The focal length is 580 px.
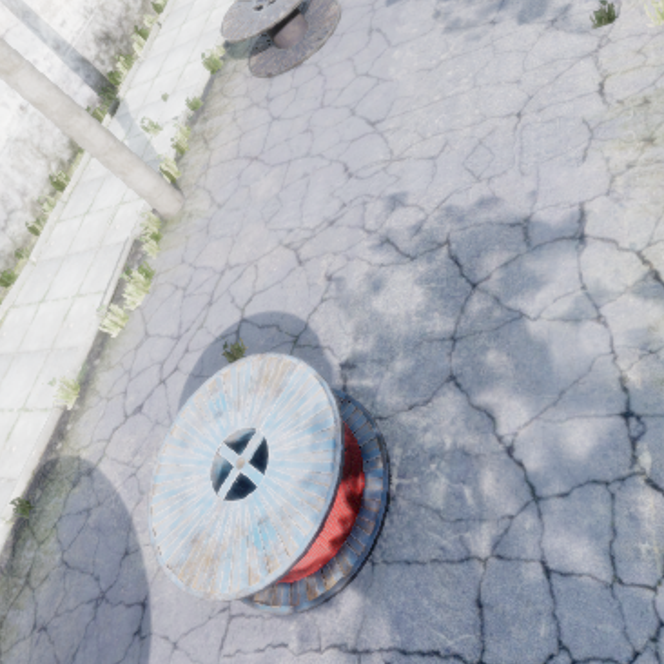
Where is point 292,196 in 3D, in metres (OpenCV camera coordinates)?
(-0.56, -1.97, 8.10)

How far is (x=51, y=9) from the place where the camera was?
1255cm

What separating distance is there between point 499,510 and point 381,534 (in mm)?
1051

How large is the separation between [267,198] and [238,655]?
558cm

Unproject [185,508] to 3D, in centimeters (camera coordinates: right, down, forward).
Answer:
(-129, 151, 539)

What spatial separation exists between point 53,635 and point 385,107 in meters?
7.53

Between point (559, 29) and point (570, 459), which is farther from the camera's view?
point (559, 29)

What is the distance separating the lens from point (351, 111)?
8.32m

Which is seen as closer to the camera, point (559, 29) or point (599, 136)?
point (599, 136)

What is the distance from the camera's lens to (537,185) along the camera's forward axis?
5.99m

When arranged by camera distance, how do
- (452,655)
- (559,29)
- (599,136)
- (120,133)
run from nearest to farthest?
(452,655), (599,136), (559,29), (120,133)

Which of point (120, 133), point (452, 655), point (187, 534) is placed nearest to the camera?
point (452, 655)

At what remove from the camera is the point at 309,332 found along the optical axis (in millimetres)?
6766

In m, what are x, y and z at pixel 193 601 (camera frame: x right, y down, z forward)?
(-1.33, 2.52, 6.00)

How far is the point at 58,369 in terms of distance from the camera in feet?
30.1

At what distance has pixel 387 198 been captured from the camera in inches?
279

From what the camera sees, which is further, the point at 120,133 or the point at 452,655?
the point at 120,133

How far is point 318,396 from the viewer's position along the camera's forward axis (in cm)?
517

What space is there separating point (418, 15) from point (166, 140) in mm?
5398

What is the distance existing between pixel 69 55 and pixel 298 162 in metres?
8.27

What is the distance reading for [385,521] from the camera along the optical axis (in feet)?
17.4

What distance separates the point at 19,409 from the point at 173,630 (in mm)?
4924

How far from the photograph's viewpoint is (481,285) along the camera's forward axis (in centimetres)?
583
